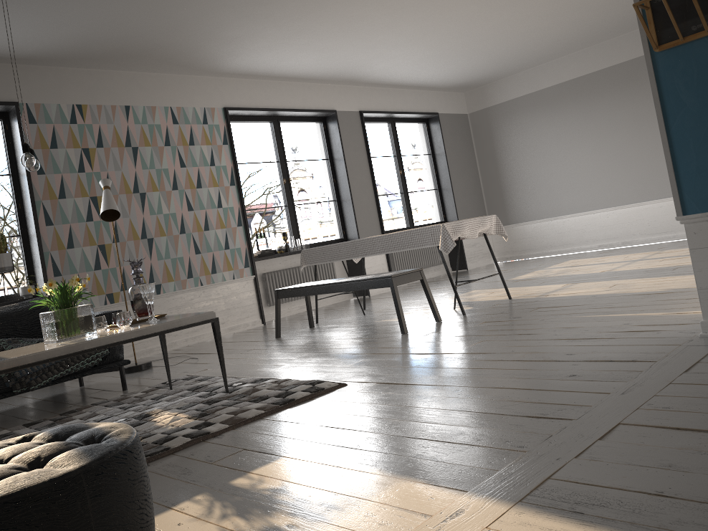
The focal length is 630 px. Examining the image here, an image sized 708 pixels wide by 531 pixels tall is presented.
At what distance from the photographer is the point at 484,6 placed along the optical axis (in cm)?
659

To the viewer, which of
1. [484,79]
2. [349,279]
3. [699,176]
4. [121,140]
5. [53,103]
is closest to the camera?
[699,176]

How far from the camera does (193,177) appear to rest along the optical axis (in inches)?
279

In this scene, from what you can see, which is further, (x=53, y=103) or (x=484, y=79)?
(x=484, y=79)

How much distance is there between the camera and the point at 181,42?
6.09 m

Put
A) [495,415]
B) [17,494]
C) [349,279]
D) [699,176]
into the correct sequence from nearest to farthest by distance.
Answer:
1. [17,494]
2. [495,415]
3. [699,176]
4. [349,279]

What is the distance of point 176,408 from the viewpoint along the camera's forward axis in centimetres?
364

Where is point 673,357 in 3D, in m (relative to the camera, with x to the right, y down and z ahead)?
(1.41, 0.40, 2.83)

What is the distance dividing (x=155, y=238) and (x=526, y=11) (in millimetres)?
4837

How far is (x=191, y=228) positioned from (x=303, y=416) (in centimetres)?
444

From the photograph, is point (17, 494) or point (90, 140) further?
point (90, 140)

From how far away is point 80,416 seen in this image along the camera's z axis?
3925mm

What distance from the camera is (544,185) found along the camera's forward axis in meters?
10.1

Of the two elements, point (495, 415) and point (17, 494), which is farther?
point (495, 415)

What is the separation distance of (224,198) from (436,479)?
19.1 ft

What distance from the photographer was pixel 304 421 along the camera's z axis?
9.56 feet

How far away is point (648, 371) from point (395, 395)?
1.12 metres

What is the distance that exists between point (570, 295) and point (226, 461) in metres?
3.65

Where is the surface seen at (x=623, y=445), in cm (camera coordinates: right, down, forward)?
(82, 54, 197)

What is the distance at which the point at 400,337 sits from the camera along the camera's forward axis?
4770mm

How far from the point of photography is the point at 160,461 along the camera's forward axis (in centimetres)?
272

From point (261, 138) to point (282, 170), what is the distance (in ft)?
129

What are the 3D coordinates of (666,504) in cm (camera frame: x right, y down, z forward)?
(75, 57, 156)
